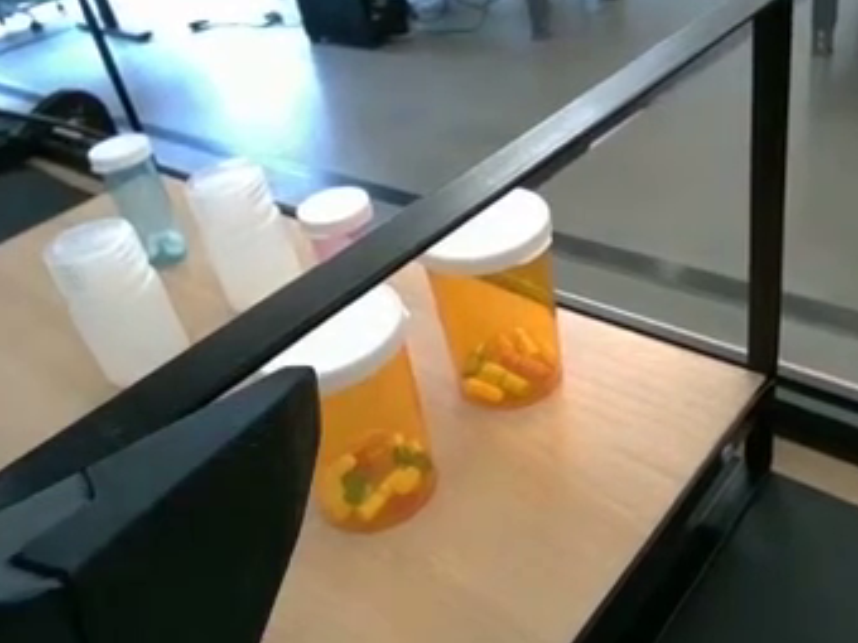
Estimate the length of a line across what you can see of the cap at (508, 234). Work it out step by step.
Real span ≈ 3.8 cm
Edge pixels: (452, 274), (547, 207)
Apparent span = √((547 − 452)² + (274 − 207)²) = 116 px
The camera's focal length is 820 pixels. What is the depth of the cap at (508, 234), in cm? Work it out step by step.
Distance from the camera = focal length × real span / apparent span = 820 × 3.8 / 116 = 26.9 cm
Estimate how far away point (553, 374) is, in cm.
29.3
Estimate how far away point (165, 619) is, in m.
0.07
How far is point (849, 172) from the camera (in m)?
2.30
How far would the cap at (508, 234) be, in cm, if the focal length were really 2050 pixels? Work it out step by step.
Distance from the camera = focal length × real span / apparent span = 2050 × 3.8 / 116 = 67.2 cm
